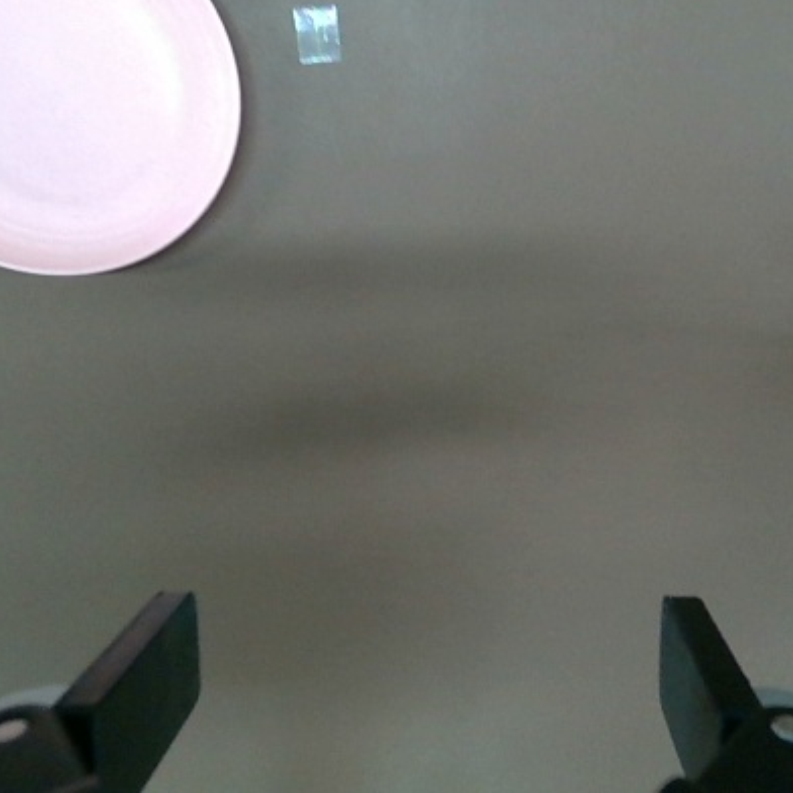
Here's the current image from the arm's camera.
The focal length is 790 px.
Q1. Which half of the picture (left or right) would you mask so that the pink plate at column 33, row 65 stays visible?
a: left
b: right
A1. b

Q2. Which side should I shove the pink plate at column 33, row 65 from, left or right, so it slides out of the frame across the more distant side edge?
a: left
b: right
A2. a

